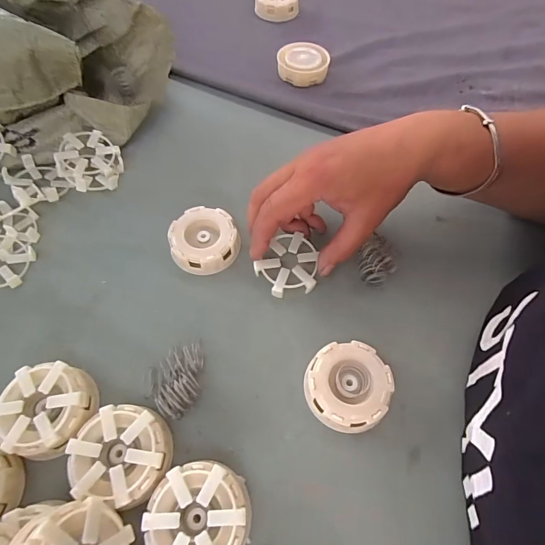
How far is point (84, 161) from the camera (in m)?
0.36
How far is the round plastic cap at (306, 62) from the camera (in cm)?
46.8
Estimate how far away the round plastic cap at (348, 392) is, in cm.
27.3
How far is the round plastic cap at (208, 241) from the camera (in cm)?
33.4
